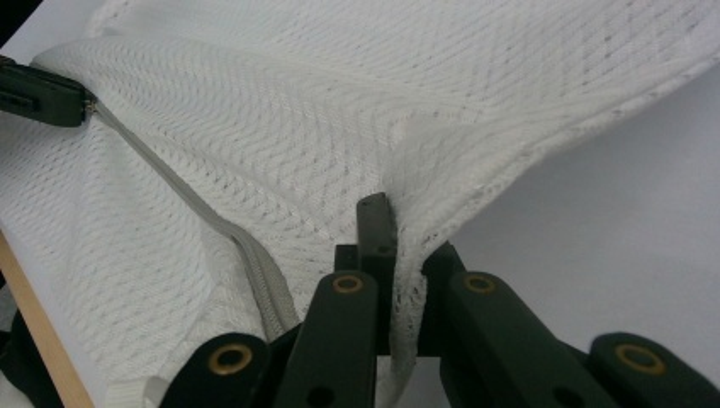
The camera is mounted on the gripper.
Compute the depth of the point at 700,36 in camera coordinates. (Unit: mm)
102 mm.
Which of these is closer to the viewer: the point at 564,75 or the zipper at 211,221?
That would be the point at 564,75.
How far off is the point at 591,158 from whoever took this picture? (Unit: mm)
Close to 131 mm.
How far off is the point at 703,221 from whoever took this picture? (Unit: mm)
113 mm from the camera.
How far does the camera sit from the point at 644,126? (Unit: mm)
Maybe 129 mm.
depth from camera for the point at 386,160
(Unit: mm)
144 mm or so.
